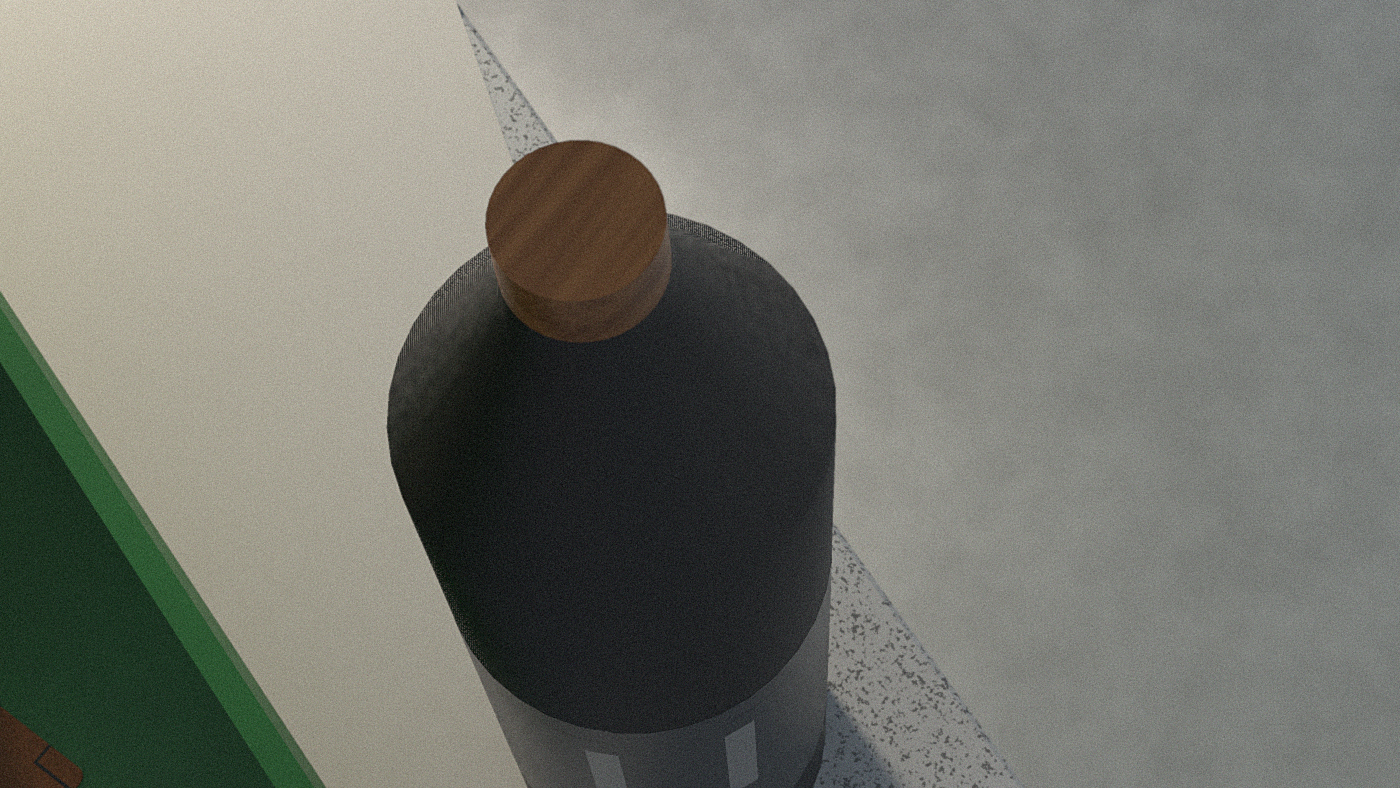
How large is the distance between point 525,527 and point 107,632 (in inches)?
11.67

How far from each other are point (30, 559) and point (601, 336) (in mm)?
358

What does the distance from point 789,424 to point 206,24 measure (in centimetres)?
39.9

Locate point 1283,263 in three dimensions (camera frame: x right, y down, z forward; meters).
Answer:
(0.416, -0.093, 1.674)

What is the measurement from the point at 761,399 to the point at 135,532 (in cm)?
20.8

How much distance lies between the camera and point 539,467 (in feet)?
1.38

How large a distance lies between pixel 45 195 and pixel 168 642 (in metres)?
0.16

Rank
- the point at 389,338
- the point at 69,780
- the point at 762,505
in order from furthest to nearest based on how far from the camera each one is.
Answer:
the point at 389,338, the point at 69,780, the point at 762,505

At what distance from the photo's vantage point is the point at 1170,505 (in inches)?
63.15

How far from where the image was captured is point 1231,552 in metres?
1.59

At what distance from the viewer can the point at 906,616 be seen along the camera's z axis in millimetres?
1580

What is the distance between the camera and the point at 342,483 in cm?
70.6

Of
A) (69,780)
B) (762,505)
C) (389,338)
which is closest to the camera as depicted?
(762,505)

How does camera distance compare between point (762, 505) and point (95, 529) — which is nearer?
point (762, 505)

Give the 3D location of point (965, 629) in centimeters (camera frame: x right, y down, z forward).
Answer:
(17.8, 15.8, 157.4)

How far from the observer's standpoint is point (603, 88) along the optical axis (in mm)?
1754

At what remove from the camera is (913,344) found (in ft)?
5.45

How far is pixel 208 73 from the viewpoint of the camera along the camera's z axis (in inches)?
30.13

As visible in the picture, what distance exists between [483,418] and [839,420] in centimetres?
122.5

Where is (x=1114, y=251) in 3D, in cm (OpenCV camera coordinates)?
(29.7, -10.2, 168.3)

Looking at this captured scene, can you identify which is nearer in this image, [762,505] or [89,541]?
[762,505]

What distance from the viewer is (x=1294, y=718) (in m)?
1.54

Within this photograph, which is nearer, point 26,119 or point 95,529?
point 95,529
